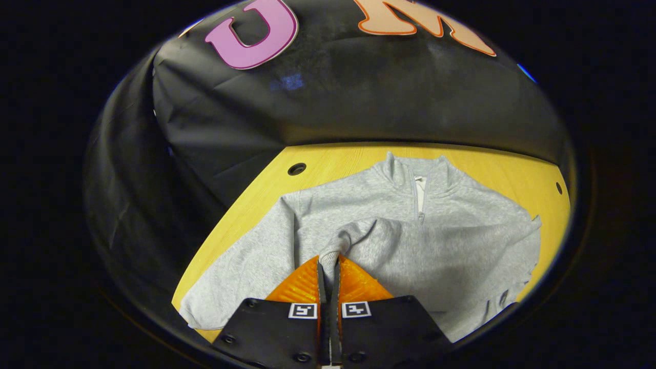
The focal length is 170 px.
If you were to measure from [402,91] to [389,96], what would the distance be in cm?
3.5

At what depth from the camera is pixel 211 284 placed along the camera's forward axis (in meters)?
0.196

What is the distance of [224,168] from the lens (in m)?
0.574

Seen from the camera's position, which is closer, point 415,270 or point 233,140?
point 415,270

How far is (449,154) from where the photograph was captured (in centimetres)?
31.6

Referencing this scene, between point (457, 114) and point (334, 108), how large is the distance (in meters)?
0.308

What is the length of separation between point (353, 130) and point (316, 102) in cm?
13.0

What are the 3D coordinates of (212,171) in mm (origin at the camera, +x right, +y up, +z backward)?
(-495, 84, -573)

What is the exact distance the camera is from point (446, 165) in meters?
0.264

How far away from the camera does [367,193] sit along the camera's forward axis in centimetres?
28.9

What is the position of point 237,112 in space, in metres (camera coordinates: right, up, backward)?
(-0.284, 0.269, -0.402)

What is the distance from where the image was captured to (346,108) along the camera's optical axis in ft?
1.178

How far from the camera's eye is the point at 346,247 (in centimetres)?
15.7

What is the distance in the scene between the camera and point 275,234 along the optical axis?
0.260m

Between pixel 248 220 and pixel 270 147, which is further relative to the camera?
pixel 270 147

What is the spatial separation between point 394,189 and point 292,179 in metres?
0.261

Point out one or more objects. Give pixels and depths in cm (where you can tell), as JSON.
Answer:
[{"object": "stand-up collar", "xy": [416, 171], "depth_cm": 29.4}, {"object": "sweatshirt", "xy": [461, 266]}, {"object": "pale wooden table", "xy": [332, 159], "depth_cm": 43.2}]

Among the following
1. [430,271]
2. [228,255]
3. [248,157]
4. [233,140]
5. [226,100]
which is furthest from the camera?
[248,157]
